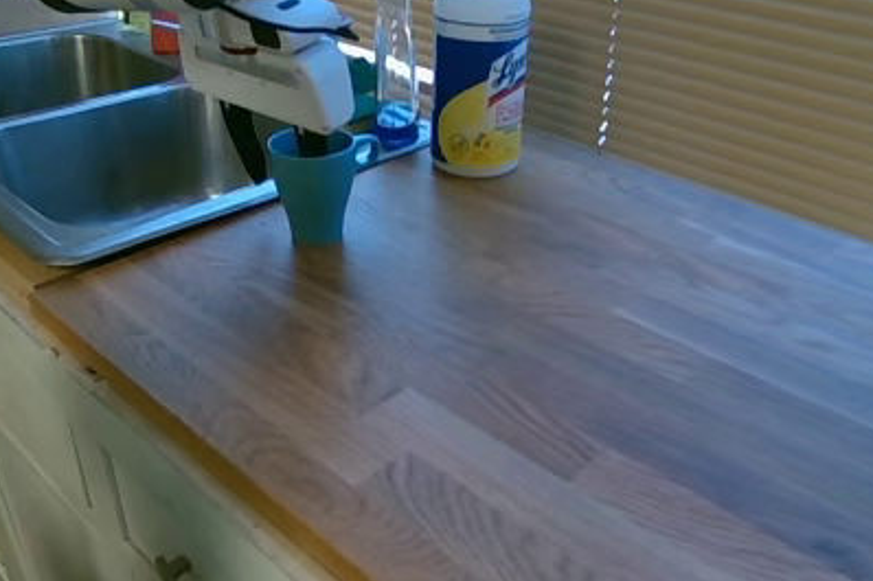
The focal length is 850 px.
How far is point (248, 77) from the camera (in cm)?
77.4
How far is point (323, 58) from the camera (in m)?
0.714
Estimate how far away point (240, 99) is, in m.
0.801
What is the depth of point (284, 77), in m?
0.744
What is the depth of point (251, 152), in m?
0.864
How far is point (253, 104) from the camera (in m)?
0.791
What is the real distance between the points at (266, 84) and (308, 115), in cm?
5.2
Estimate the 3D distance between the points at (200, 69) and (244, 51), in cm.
9.3
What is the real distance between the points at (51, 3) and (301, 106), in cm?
21.0
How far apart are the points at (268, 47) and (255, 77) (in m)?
0.066
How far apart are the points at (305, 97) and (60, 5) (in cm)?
20.2
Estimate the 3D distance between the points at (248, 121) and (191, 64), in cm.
7.5
